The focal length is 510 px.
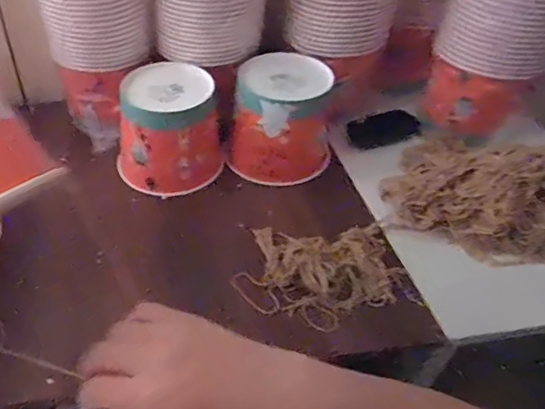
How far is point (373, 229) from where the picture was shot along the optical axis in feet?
2.492

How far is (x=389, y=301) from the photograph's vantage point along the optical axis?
66.4 centimetres

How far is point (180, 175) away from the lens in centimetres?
75.4

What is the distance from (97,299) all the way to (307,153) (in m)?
0.399

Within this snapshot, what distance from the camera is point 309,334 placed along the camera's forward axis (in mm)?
643

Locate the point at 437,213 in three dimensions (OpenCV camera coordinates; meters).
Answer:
(0.215, 0.013, 0.769)

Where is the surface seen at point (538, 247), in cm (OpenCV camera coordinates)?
(33.4, 5.7, 76.4)

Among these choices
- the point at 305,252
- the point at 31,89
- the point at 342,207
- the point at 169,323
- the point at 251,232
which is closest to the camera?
the point at 169,323

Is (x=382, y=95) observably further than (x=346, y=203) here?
Yes

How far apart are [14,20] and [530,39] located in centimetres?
87.5

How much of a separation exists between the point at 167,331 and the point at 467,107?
0.721 metres

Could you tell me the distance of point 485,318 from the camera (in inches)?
29.38

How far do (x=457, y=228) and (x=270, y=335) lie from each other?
0.304 meters

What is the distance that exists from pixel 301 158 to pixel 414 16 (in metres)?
0.307

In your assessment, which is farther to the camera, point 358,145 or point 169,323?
point 358,145

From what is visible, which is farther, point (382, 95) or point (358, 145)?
point (382, 95)

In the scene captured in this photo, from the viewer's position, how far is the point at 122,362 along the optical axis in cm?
29.6

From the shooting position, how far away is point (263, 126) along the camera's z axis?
0.747 metres

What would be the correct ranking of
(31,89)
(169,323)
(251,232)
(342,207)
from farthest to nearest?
(31,89), (342,207), (251,232), (169,323)

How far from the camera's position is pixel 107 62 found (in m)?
0.776

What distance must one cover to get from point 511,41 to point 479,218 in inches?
15.94

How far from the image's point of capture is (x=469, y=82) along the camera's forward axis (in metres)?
0.935

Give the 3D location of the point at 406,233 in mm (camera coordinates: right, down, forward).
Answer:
(174, 40, 759)
